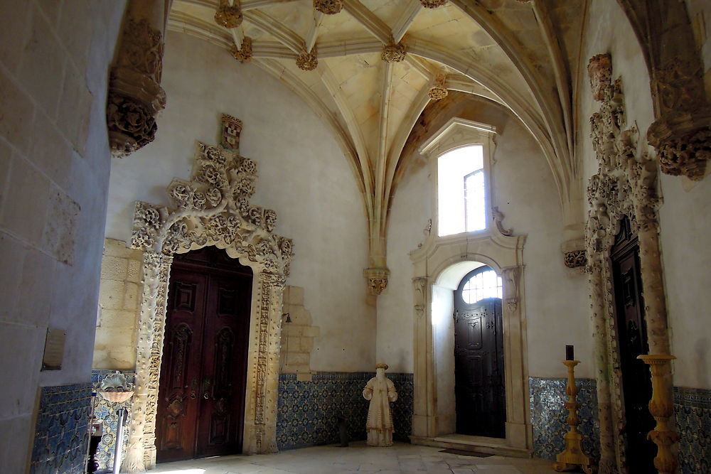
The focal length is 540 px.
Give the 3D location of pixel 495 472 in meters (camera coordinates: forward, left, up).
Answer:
(6.77, -1.76, -2.95)

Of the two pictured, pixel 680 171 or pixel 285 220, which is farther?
pixel 285 220

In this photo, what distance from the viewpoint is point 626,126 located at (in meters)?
5.28

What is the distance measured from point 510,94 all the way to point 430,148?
2.21 metres

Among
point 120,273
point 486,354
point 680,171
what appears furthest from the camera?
point 486,354

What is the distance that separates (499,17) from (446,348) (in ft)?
18.7

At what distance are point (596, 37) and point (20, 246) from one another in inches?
255

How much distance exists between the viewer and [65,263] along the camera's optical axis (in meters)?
2.93

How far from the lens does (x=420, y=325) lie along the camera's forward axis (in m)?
9.89

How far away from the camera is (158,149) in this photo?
7465 mm

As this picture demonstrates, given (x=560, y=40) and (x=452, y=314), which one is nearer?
(x=560, y=40)

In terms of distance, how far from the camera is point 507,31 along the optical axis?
7.91 meters

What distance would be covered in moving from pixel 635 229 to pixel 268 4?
5.94 metres

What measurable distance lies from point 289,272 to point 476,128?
14.1 feet

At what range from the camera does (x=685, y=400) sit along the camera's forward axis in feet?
12.6

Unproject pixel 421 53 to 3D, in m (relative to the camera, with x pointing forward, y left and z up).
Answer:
(8.88, -1.08, 3.01)

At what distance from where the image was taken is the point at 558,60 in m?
7.66

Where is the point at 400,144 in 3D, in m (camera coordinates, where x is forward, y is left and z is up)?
(10.52, -0.88, 1.80)

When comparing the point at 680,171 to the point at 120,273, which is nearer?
the point at 680,171

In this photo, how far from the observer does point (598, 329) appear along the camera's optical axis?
21.6 ft

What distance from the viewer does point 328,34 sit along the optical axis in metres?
8.84

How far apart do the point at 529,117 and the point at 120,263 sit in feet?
21.0

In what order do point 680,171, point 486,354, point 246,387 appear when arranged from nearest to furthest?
point 680,171, point 246,387, point 486,354
